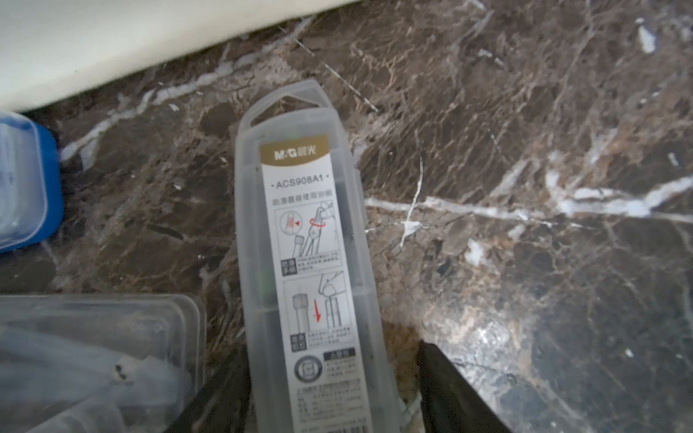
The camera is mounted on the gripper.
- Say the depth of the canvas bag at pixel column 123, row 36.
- 10.0 centimetres
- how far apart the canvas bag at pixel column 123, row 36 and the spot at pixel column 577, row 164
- 18.8 centimetres
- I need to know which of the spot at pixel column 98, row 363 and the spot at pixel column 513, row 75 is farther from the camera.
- the spot at pixel column 513, row 75
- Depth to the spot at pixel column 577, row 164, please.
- 11.0 centimetres
